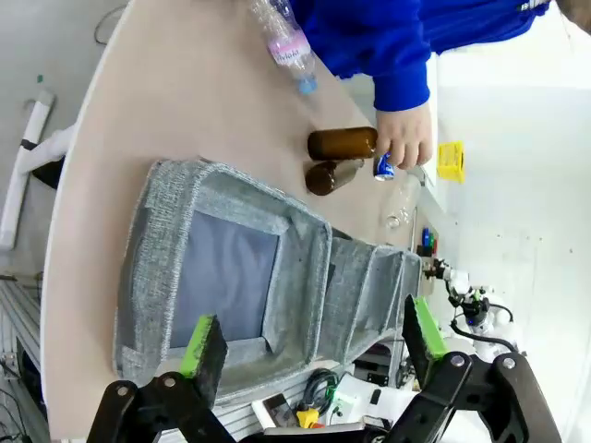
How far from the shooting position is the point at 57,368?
0.227m

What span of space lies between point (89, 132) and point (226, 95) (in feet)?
0.630

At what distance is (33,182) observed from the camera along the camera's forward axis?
32.99 inches

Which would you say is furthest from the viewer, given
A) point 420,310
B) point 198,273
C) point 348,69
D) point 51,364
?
point 348,69

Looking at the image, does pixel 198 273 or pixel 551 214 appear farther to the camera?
pixel 551 214

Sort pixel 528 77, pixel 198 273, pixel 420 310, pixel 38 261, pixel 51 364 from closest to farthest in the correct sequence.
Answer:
1. pixel 420 310
2. pixel 51 364
3. pixel 198 273
4. pixel 38 261
5. pixel 528 77

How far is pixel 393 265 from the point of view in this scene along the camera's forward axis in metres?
0.772

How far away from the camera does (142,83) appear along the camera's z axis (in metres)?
0.291

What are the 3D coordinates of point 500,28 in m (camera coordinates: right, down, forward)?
(0.387, -0.375, 0.466)

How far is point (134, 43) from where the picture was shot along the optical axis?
0.273 meters

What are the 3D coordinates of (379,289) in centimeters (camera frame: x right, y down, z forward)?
(20.4, 15.2, 78.5)

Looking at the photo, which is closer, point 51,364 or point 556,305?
point 51,364

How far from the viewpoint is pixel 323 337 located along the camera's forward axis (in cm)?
54.6

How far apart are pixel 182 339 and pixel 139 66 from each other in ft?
0.979

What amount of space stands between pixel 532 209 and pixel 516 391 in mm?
3547

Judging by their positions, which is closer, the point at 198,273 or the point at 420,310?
the point at 420,310

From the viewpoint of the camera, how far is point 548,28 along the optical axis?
48.62 inches

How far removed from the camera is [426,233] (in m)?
2.250

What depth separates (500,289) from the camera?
114.41 inches

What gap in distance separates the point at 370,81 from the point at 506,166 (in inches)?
67.96

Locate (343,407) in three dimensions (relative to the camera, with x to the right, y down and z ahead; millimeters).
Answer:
(161, 606, 1002)

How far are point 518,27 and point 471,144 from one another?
8.311 feet

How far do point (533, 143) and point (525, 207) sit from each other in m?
0.772
